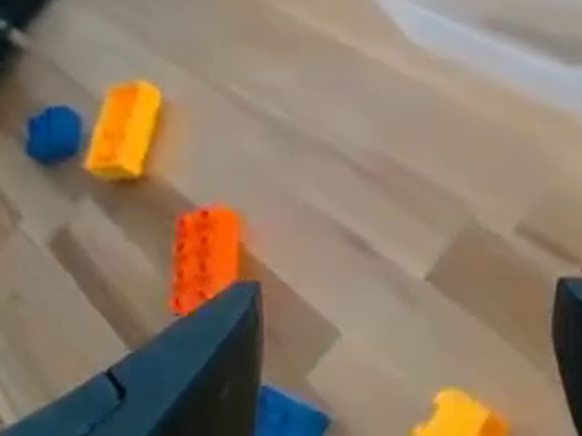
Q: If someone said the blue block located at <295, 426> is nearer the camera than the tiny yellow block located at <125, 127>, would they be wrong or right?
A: right
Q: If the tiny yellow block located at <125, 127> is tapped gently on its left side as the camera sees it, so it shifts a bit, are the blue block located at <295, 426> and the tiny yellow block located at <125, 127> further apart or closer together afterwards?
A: closer together
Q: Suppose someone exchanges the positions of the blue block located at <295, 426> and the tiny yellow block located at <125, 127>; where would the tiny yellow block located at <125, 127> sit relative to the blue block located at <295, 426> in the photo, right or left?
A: right
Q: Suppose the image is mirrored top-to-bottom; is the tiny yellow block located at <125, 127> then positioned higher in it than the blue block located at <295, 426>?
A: no
